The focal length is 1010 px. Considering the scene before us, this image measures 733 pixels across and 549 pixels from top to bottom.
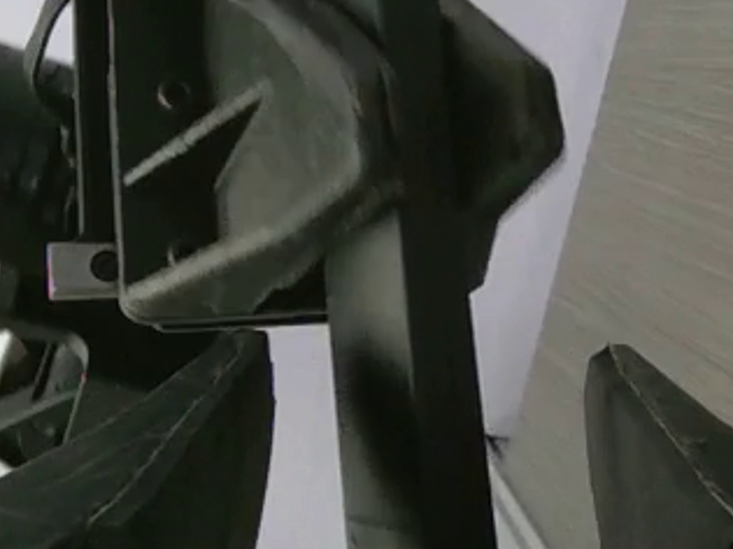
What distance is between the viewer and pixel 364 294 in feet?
0.44

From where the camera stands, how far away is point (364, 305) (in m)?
0.13

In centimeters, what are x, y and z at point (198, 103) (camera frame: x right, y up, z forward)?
(-3.0, 3.1, 18.3)

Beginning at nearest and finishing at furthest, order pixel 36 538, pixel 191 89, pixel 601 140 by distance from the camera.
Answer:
pixel 36 538
pixel 191 89
pixel 601 140

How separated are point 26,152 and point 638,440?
201 mm

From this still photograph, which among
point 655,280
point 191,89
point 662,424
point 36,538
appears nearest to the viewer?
point 36,538

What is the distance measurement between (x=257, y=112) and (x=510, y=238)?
65.0 centimetres

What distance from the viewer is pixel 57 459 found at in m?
0.10

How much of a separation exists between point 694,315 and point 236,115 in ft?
1.32

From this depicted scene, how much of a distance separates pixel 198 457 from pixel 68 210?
0.579 ft

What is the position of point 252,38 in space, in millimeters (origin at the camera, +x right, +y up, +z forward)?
(-17, 36, 154)

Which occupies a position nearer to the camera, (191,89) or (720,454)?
(720,454)

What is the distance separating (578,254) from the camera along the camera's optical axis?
26.70 inches

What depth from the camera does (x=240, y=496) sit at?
0.397ft

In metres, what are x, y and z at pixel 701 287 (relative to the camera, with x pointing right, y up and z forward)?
(0.172, -0.006, 0.502)

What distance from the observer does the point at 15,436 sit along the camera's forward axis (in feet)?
1.03

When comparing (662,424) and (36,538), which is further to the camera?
(662,424)

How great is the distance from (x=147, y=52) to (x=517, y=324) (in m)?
0.65

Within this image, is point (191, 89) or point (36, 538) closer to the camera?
point (36, 538)

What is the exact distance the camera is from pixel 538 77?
119mm

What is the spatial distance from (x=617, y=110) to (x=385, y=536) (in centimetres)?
57.0

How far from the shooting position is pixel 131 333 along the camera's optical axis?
29.5cm

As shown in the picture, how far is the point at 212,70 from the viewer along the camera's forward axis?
18.1 cm
